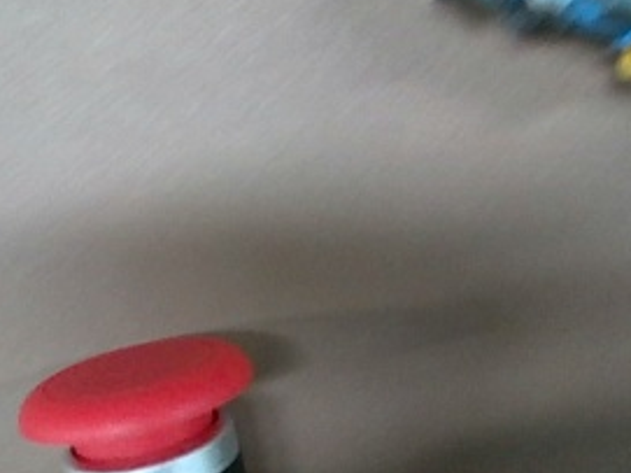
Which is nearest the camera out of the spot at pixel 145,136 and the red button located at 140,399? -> red button located at 140,399
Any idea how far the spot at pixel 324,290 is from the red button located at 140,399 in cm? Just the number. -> 4.9
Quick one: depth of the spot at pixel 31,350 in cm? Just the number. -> 17.2
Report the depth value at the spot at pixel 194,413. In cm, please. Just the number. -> 14.0
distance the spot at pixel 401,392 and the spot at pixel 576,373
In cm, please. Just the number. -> 3.5
